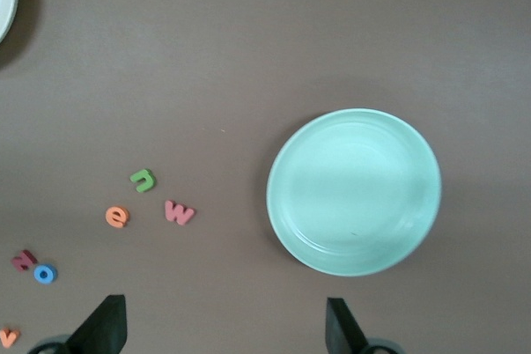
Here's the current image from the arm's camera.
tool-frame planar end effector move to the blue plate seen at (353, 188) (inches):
right 5.4 / up 0.9
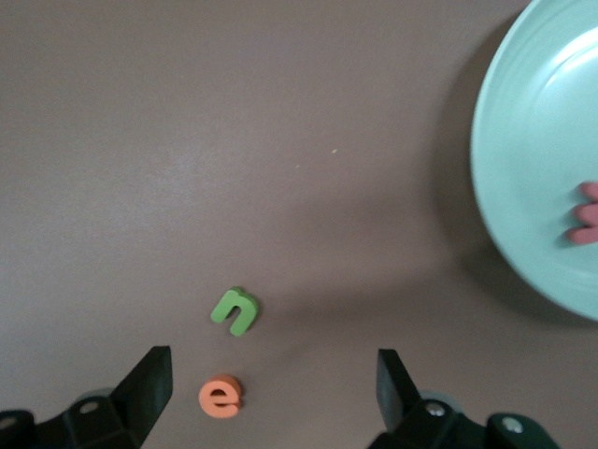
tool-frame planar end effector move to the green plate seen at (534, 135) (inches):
right 5.7 / up 4.2
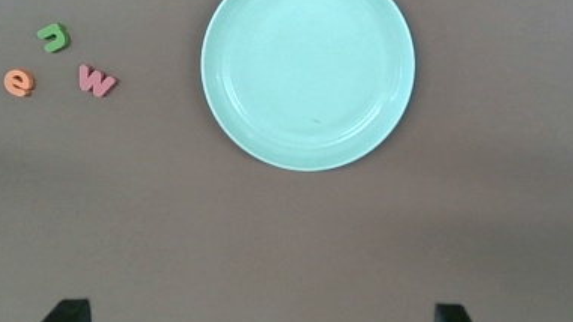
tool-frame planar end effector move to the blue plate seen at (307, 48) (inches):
right 0.6 / up 2.6
